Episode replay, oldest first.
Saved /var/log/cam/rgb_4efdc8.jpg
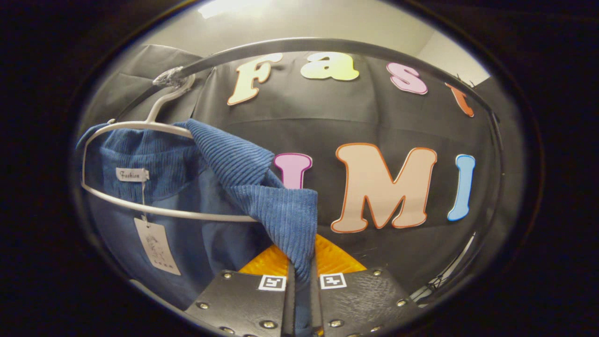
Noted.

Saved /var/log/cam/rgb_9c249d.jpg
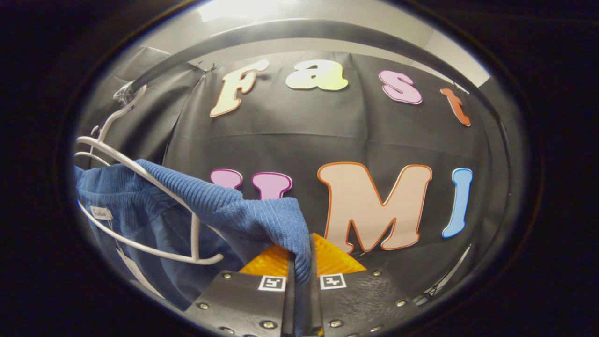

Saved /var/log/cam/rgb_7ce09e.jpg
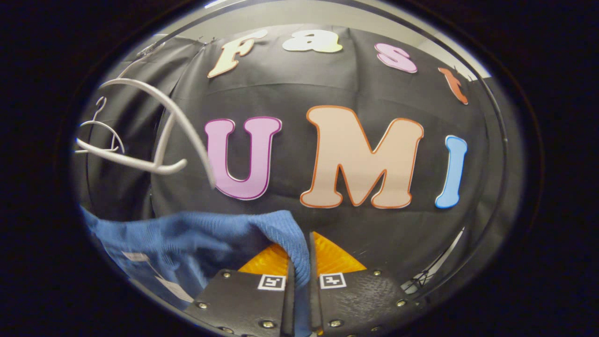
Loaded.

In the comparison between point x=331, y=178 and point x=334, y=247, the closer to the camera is point x=334, y=247.
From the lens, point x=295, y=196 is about 41.4 centimeters away.
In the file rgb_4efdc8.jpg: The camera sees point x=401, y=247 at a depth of 37.2 centimeters.
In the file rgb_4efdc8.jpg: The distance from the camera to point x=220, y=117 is 57.1 centimeters.
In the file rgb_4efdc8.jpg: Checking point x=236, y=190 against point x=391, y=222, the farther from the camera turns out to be point x=391, y=222.
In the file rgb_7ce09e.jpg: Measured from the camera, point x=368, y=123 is 36.6 centimeters away.
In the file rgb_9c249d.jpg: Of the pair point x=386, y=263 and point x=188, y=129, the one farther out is point x=188, y=129.
